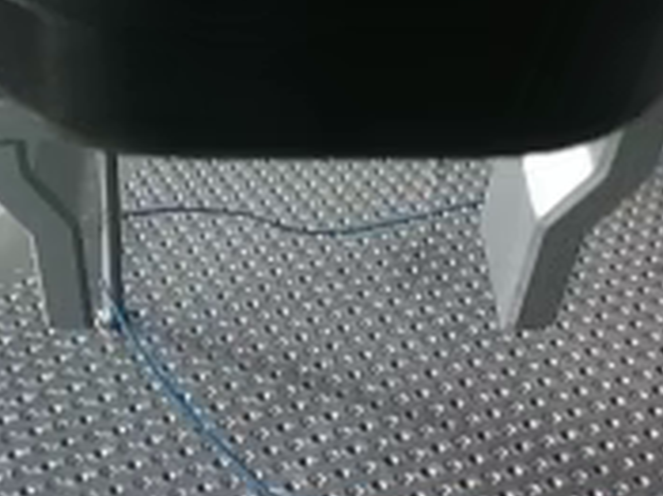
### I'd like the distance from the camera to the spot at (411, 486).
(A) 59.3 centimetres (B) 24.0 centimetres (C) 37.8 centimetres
A

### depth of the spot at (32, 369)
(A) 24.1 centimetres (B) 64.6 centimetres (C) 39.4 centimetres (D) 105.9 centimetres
B

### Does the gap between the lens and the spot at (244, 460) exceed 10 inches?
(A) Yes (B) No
A

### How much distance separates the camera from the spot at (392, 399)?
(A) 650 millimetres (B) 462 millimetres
A

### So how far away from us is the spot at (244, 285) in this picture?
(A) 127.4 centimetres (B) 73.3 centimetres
B

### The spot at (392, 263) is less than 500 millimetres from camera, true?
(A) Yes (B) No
B

